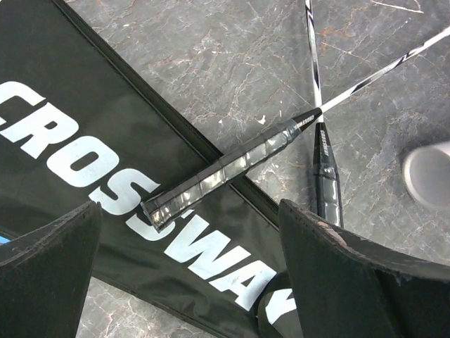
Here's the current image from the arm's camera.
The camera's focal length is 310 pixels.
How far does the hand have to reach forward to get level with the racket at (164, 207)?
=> 6.2 cm
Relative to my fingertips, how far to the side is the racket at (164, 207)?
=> left by 2.2 cm
